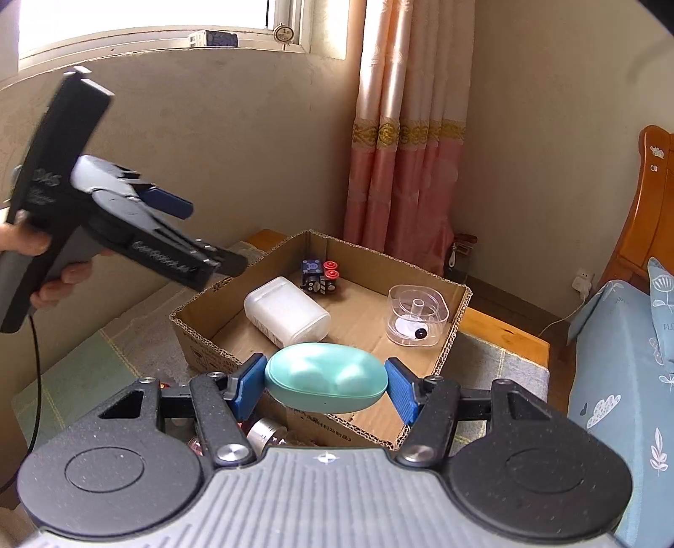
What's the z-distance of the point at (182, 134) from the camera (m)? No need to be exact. 0.39 m.
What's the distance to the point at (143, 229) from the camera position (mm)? 138 mm.
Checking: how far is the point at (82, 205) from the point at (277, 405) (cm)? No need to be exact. 21 cm.
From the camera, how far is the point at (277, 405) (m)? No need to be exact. 0.25 m.
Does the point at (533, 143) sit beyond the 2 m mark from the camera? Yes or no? No.
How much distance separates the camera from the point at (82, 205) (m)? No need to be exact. 0.12 m.
